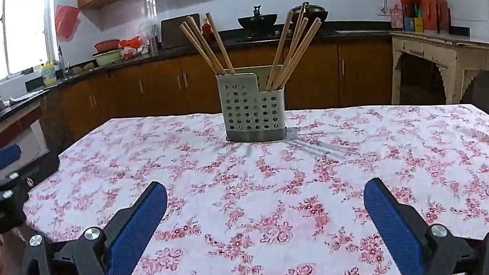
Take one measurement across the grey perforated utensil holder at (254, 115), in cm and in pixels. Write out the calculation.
Real span ~ 13.0 cm
Edges: (221, 108), (284, 101)
Apparent span = sqrt((284 - 221)**2 + (108 - 101)**2) = 63 px
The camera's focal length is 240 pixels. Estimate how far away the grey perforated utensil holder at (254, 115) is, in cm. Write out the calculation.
Depth = focal length * real span / apparent span = 240 * 13.0 / 63 = 49.5 cm
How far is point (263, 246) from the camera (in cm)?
24.4
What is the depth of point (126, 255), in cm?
6.4
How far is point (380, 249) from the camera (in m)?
0.21
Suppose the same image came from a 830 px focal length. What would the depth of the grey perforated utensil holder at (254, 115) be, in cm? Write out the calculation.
Depth = focal length * real span / apparent span = 830 * 13.0 / 63 = 171.3 cm
